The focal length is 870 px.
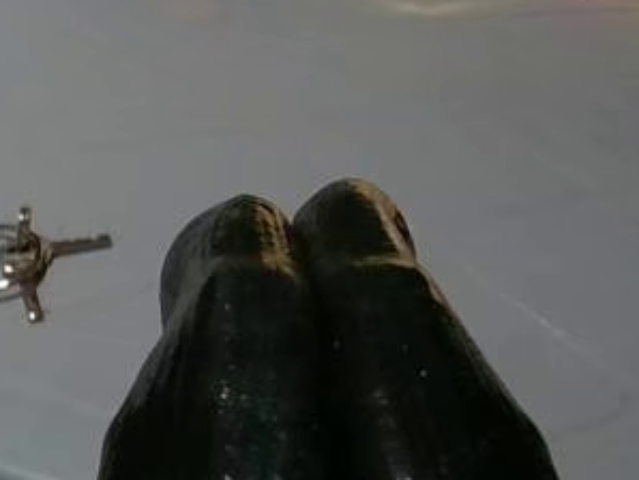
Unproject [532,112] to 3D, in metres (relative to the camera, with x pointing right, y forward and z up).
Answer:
(0.118, 0.504, 0.073)

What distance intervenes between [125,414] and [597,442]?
0.252 metres

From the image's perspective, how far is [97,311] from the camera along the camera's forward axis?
30.3 cm

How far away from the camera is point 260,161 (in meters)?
0.407

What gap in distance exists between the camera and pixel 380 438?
0.210 ft

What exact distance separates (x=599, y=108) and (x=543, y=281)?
0.199 metres

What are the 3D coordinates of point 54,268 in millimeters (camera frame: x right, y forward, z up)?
(-99, 318, -11)

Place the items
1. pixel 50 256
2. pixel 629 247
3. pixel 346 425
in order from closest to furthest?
pixel 346 425, pixel 50 256, pixel 629 247

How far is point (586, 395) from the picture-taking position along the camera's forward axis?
0.312 m

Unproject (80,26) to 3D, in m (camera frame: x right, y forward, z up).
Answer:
(-0.146, 0.511, 0.131)

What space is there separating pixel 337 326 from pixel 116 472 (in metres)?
0.021

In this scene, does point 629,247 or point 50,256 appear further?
point 629,247

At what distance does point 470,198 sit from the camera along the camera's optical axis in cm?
41.1

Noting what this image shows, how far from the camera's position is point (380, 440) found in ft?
0.209

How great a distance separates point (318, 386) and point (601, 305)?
0.308 meters

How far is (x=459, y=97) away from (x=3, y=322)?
305 millimetres

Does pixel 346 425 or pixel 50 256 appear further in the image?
pixel 50 256

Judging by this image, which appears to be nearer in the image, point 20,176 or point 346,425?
point 346,425

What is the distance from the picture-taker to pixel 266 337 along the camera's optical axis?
0.068 m

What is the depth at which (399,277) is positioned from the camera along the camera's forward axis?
3.00 inches

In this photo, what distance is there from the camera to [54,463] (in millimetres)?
248

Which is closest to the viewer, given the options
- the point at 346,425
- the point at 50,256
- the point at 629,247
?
the point at 346,425
